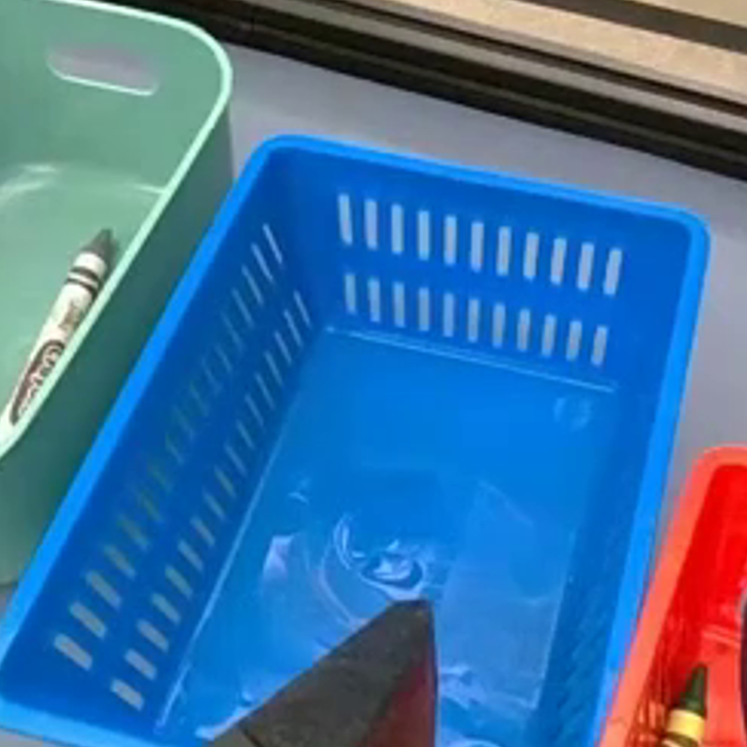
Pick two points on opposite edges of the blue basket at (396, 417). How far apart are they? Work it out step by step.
Real span ~ 11.1 cm
Edge pixels: (115, 407), (646, 554)
Span in pixels = sqrt((646 - 115)**2 + (554 - 407)**2) = 551 px
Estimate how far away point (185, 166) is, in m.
0.235
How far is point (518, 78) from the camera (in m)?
0.327
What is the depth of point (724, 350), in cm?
28.6
